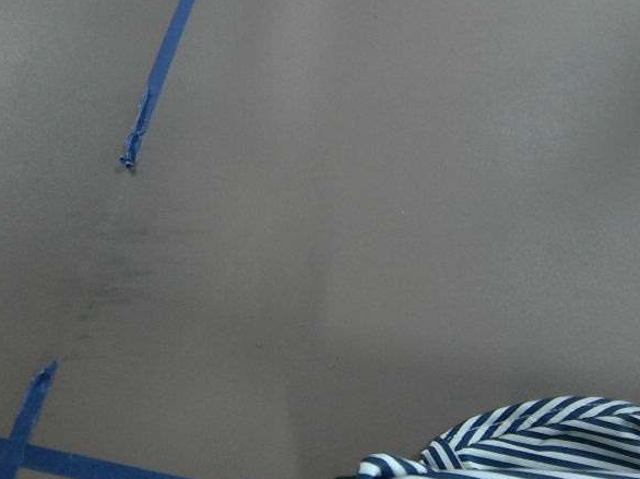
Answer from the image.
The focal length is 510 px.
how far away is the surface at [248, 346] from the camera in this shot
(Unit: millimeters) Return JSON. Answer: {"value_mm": 253}
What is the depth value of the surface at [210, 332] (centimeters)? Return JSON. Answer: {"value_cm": 25.4}
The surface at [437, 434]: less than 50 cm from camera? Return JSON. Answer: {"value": true}
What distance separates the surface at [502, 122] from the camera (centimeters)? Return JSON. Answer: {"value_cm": 30.2}
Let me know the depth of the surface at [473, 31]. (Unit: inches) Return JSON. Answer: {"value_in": 12.8}
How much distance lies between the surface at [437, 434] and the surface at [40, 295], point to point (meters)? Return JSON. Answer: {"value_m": 0.208}
